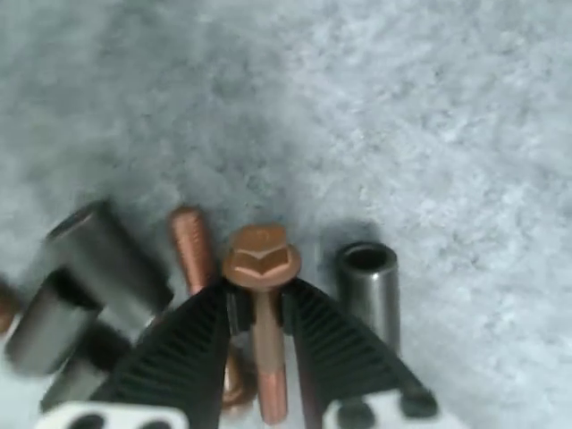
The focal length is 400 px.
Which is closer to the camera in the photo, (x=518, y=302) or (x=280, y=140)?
(x=280, y=140)

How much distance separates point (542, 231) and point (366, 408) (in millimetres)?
85

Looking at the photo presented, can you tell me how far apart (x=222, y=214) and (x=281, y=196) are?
0.018 m

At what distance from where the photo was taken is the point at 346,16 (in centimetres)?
9.5

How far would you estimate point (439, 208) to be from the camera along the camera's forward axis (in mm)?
119

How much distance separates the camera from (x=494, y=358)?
0.481 feet

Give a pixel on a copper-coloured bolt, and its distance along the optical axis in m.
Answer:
(189,255), 0.115 m

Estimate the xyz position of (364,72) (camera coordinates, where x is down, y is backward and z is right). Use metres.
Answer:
(-0.035, -0.101, 0.020)

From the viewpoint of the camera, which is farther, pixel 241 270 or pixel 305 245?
pixel 305 245

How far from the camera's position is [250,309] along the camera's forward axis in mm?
114

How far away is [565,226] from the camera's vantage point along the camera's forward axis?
4.83 inches

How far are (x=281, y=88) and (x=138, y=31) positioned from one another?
36 millimetres

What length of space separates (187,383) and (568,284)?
0.406ft

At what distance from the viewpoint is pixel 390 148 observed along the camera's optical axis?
0.361ft

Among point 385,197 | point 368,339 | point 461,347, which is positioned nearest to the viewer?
point 368,339

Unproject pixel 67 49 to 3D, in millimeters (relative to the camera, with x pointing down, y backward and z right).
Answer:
(-39, -97, -52)

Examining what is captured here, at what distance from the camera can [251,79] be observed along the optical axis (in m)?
0.101

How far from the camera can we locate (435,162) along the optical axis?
4.42 inches
